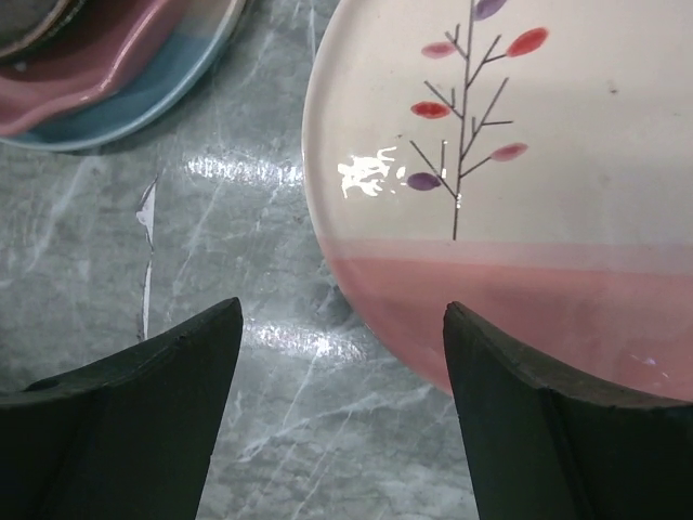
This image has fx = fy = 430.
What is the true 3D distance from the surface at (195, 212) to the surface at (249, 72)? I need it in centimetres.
7
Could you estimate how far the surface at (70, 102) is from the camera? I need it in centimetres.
17
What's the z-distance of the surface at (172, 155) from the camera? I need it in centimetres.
20
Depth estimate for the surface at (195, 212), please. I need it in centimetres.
20
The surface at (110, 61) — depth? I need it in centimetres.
16
